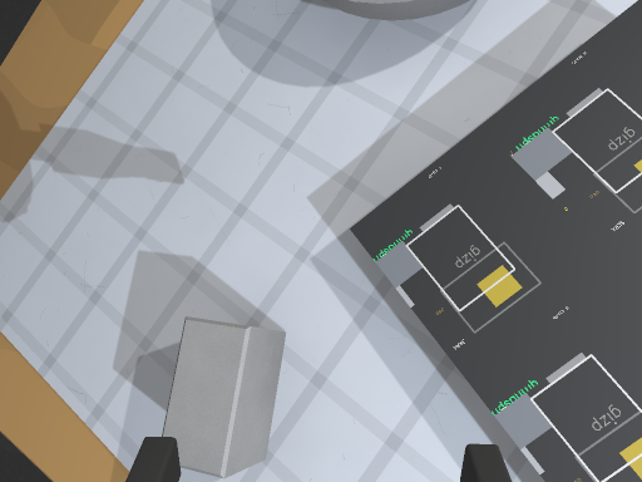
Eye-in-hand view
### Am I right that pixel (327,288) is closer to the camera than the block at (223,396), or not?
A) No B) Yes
A) No

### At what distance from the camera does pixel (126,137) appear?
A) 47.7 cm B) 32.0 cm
B) 32.0 cm

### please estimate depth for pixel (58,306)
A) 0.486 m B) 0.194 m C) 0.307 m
C) 0.307 m

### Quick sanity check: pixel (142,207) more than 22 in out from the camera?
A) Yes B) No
B) No

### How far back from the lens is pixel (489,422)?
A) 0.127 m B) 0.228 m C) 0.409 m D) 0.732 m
B) 0.228 m

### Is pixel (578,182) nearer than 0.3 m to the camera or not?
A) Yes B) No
A) Yes

